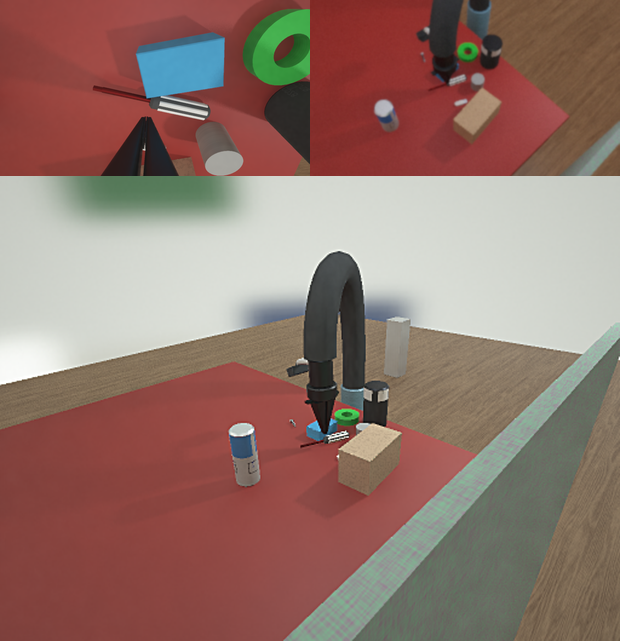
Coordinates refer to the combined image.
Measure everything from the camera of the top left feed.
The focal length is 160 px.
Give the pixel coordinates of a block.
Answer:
(182, 65)

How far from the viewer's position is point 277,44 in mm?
142

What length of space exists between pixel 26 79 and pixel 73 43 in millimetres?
75

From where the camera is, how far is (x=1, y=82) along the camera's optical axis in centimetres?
18.0

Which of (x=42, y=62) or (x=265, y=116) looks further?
(x=265, y=116)

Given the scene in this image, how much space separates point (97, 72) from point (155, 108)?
77 mm

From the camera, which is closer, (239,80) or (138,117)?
(239,80)

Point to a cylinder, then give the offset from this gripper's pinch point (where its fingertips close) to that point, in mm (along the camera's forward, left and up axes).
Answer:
(217, 149), offset (10, -77, -33)

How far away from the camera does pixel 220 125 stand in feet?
0.66

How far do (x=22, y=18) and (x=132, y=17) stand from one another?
0.344 ft

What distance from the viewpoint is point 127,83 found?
181mm

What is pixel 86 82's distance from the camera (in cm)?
18.0

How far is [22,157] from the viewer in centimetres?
23.9

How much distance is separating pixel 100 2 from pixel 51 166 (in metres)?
0.26

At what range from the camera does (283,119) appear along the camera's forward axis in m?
0.16

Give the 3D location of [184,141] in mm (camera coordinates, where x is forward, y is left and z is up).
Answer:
(224, -42, -77)

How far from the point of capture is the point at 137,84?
0.597 feet

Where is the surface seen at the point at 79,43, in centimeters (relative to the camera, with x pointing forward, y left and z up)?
(16.0, 7.8, 4.6)

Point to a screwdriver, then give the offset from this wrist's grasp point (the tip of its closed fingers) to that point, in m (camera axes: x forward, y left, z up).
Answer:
(165,103), offset (0.012, -0.021, 0.016)

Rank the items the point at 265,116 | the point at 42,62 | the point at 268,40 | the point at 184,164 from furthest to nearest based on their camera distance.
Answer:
the point at 184,164 → the point at 265,116 → the point at 42,62 → the point at 268,40
